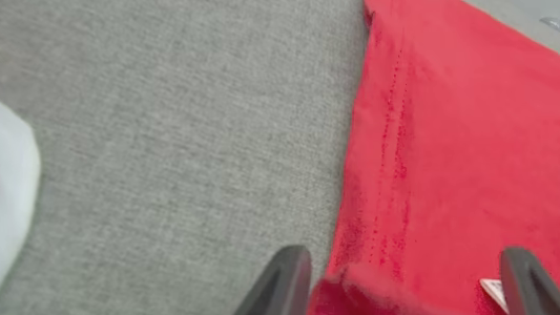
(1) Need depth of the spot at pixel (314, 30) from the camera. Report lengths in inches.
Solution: 8.1 inches
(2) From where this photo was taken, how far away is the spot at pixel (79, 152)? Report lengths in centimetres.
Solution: 14.7 centimetres
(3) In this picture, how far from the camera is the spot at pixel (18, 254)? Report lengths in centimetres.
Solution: 12.9 centimetres
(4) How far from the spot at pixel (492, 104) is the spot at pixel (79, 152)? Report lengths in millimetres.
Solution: 149 millimetres
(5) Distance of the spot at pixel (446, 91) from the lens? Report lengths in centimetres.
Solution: 19.6 centimetres
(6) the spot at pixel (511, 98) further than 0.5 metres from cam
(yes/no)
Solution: no
